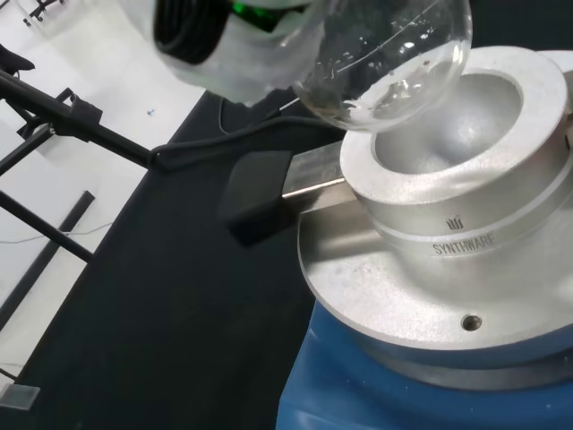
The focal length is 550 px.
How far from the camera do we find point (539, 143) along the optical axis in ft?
0.520

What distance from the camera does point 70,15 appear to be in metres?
5.951

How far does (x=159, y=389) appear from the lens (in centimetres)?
35.0

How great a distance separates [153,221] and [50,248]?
88.06 inches

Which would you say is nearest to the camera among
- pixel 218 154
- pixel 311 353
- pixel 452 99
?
pixel 452 99

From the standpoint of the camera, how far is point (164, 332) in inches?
15.14

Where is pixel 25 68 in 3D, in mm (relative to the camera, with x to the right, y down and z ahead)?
(-1932, -1082, 4050)

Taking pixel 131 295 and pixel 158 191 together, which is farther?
pixel 158 191

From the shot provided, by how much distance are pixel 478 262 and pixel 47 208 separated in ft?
8.497

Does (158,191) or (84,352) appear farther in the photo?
(158,191)

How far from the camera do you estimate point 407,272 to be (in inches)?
7.35

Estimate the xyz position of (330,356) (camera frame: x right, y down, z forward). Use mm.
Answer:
(17, 57, 220)

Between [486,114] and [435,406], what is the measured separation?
0.332 feet

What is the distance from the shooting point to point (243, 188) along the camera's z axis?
228mm

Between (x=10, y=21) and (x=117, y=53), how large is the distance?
235.3 cm

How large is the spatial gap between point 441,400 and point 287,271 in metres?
0.189

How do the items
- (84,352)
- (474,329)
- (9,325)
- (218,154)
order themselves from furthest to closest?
(9,325) → (218,154) → (84,352) → (474,329)

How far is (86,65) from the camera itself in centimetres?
435.1

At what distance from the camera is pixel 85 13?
567.8 cm

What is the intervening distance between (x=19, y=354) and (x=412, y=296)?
2.239m

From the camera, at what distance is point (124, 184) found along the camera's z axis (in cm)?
257.5

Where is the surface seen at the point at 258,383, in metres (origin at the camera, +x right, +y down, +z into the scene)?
(-0.018, 0.096, 0.313)
